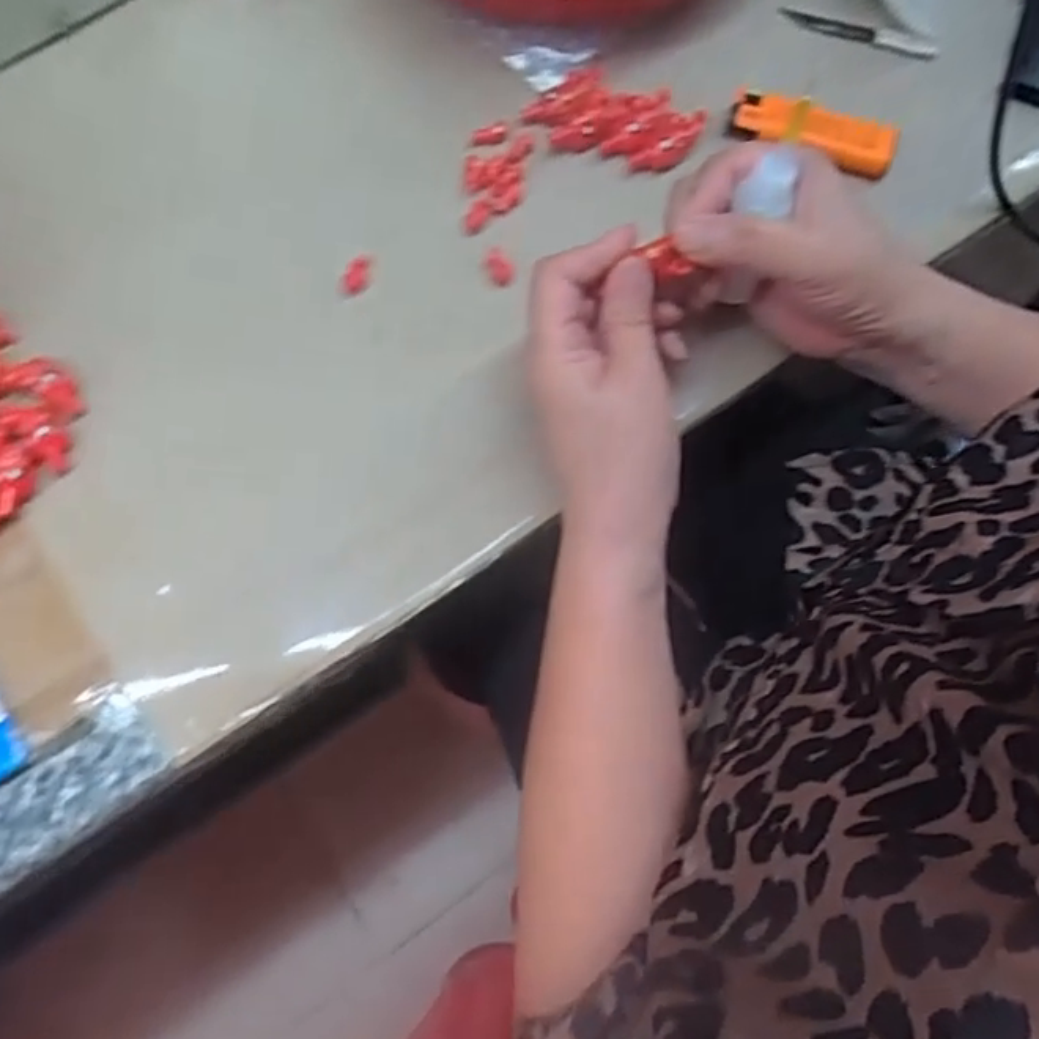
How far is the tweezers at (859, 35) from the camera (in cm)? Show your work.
Edge pixels: (779, 10), (937, 52)
True span parallel to the image plane ≈ 8.7 cm
Span in the image = √((937 − 779)² + (52 − 10)²) = 163 px
Focal length ≈ 920 px
Distance from the camera = focal length × true span ÷ span in the image = 920 × 8.7 ÷ 163 = 49.1 cm
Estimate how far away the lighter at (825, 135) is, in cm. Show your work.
Edge pixels: (731, 107), (894, 158)
True span parallel to the image plane ≈ 8.4 cm
Span in the image = √((894 − 731)² + (158 − 107)²) = 171 px
Distance from the camera = focal length × true span ÷ span in the image = 920 × 8.4 ÷ 171 = 45.2 cm
